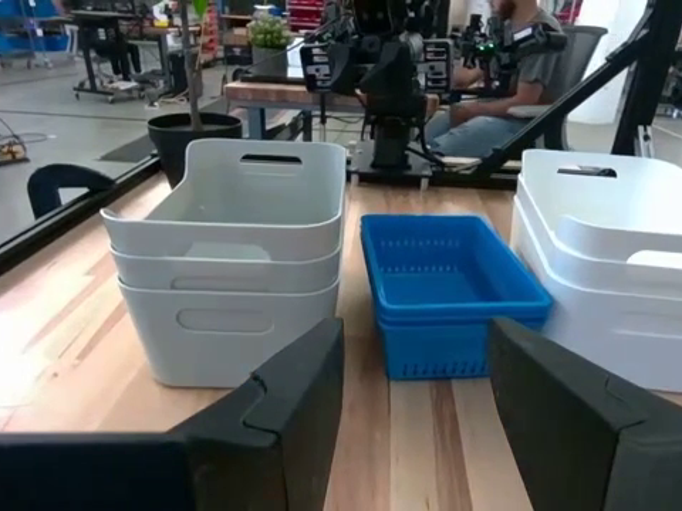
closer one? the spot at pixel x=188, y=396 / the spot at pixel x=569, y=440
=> Closer: the spot at pixel x=569, y=440
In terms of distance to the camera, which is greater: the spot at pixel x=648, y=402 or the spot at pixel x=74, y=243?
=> The spot at pixel x=74, y=243 is more distant.
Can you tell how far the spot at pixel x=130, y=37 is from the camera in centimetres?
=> About 450.8 cm.
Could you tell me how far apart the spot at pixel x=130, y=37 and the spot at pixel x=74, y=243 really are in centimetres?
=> Looks like 479.8 cm.
